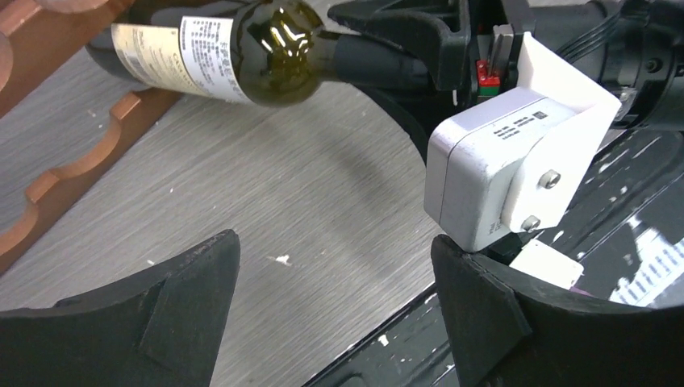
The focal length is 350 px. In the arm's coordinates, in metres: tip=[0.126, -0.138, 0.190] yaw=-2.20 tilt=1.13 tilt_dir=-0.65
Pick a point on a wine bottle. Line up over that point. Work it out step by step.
Wine bottle: pixel (234, 50)
Spot straight below the gripper: (330, 264)
Error right in the picture ≈ -0.060 m
Error up in the picture ≈ 0.115 m
Picture right, in the arm's axes = (cos(yaw), sin(yaw)) = (cos(-2.20), sin(-2.20)) = (-0.589, -0.808)
Picture up, in the arm's axes = (-sin(yaw), cos(yaw)) = (0.808, -0.589)
Move = error right * picture right + error up * picture up = -0.060 * (-0.589, -0.808) + 0.115 * (0.808, -0.589) = (0.128, -0.019) m
New position = tip + move = (0.126, -0.138) + (0.128, -0.019) = (0.254, -0.157) m
Length of the move = sqrt(0.128^2 + (-0.019)^2) = 0.129 m
Lined up already (within 0.02 m)? 0.129 >= 0.02, so no
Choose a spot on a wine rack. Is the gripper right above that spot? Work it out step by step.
Wine rack: pixel (48, 27)
Spot straight below the gripper: (330, 264)
Error right in the picture ≈ -0.177 m
Error up in the picture ≈ 0.134 m
Picture right, in the arm's axes = (cos(yaw), sin(yaw)) = (cos(-2.20), sin(-2.20)) = (-0.589, -0.808)
Picture up, in the arm's axes = (-sin(yaw), cos(yaw)) = (0.808, -0.589)
Move = error right * picture right + error up * picture up = -0.177 * (-0.589, -0.808) + 0.134 * (0.808, -0.589) = (0.213, 0.064) m
New position = tip + move = (0.126, -0.138) + (0.213, 0.064) = (0.339, -0.074) m
Length of the move = sqrt(0.213^2 + 0.064^2) = 0.222 m
Lined up (within 0.02 m)? 0.222 >= 0.02, so no
